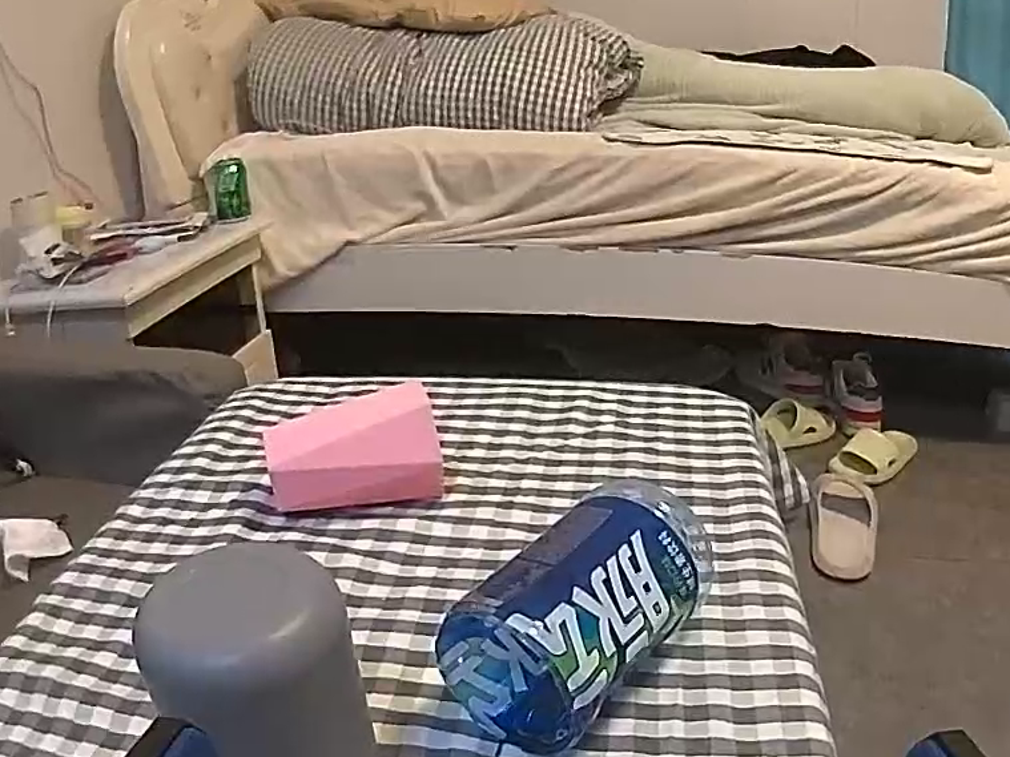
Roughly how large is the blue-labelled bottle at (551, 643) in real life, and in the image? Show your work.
Physical span ≈ 12.2 cm
Opposite edges: (468, 715), (695, 520)
Apparent span = √((695 − 468)² + (715 − 520)²) = 299 px
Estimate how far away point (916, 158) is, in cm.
135.2
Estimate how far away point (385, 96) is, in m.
1.552
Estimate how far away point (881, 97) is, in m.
1.742
